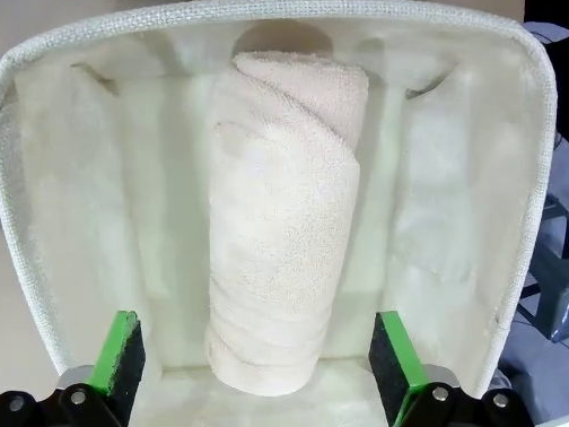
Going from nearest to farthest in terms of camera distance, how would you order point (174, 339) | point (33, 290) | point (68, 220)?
point (33, 290)
point (68, 220)
point (174, 339)

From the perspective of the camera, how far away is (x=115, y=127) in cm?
22.5

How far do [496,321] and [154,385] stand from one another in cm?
25.7

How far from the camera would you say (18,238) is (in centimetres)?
13.5

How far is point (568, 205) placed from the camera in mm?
1281

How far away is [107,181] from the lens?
0.732ft

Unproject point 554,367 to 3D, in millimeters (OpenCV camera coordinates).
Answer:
(1383, 767, 1655)

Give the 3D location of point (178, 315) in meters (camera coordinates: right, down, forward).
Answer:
(-0.080, 0.078, 0.298)

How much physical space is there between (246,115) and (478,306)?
0.164m

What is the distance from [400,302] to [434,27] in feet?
0.665

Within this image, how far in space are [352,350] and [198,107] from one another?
0.745ft

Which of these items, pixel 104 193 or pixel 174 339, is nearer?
pixel 104 193

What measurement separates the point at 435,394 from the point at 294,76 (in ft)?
0.443

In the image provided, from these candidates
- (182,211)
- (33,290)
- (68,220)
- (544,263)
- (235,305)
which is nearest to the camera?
(33,290)

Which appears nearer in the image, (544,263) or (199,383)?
(199,383)

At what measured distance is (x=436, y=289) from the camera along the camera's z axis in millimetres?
256

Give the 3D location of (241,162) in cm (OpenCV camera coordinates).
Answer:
(-1.8, -2.2, 17.3)

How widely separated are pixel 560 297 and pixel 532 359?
2.867 ft

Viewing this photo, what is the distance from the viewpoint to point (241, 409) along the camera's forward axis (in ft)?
0.959

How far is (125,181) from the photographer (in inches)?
9.61

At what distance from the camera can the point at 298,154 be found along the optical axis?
0.168 m

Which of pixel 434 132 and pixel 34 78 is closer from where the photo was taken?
pixel 34 78

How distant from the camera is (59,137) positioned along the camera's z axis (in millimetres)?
168
